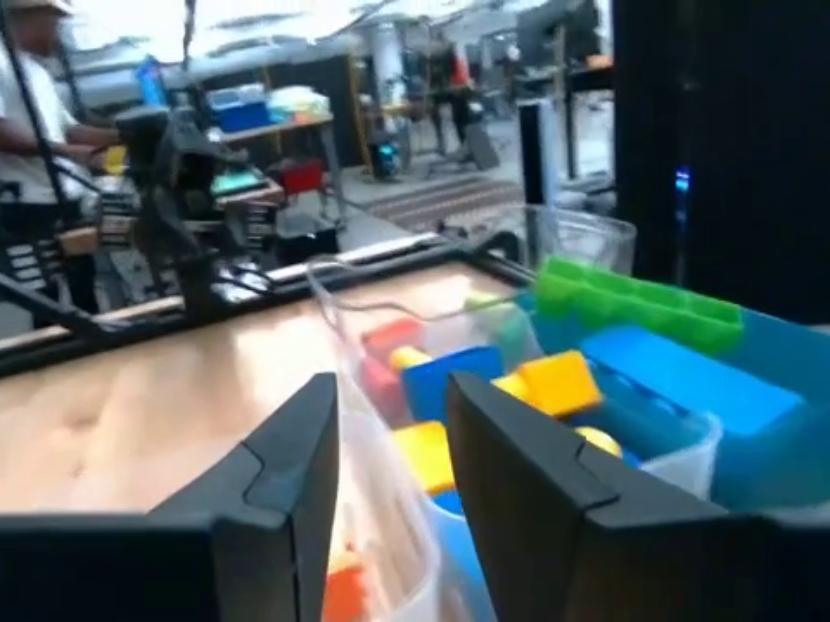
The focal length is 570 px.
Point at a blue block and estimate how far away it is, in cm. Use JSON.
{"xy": [704, 386], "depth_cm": 29.5}
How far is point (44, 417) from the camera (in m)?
0.609
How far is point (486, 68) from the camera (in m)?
4.971
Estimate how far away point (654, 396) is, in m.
0.300
